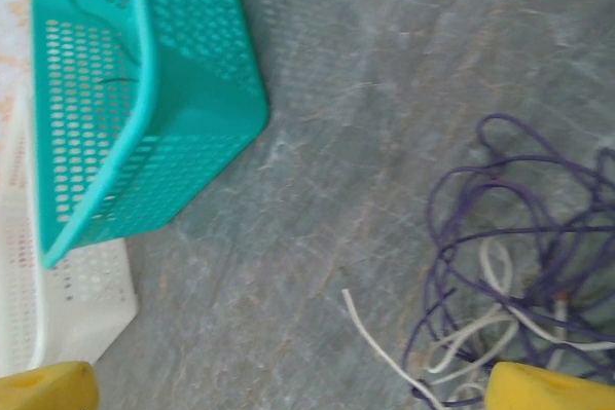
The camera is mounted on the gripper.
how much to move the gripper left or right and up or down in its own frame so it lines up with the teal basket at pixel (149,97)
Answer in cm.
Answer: To center the teal basket at pixel (149,97) on the tool axis, the gripper moves 6.6 centimeters to the left and 4.6 centimeters up.
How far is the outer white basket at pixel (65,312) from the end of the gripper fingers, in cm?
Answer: About 34.9 centimeters from the outer white basket at pixel (65,312).
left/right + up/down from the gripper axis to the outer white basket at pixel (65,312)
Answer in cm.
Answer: The alignment correction needed for the outer white basket at pixel (65,312) in the end effector's frame is 20.9 centimeters to the left and 15.9 centimeters down.
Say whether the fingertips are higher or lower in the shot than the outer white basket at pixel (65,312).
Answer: The fingertips are lower in the shot.
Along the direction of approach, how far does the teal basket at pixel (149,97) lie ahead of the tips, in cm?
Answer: Around 12.7 centimeters forward.
